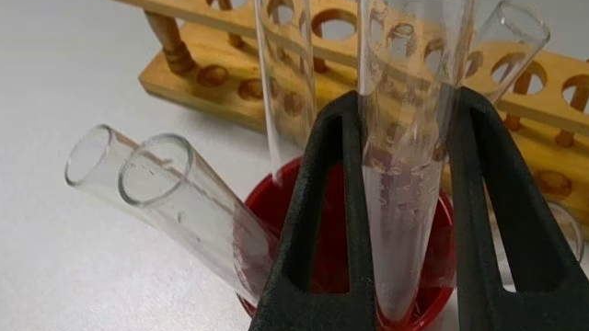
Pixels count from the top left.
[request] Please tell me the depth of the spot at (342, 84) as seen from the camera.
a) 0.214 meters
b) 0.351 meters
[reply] b) 0.351 meters
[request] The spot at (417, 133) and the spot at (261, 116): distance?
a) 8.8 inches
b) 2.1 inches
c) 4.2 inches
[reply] a) 8.8 inches
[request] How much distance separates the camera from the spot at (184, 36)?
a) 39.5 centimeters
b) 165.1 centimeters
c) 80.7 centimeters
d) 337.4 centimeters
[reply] a) 39.5 centimeters
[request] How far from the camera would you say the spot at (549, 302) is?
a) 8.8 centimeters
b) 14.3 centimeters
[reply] a) 8.8 centimeters
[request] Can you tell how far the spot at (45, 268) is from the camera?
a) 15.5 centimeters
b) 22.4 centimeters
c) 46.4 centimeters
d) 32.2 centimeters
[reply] d) 32.2 centimeters
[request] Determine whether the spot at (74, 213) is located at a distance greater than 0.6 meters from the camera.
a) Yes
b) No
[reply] b) No
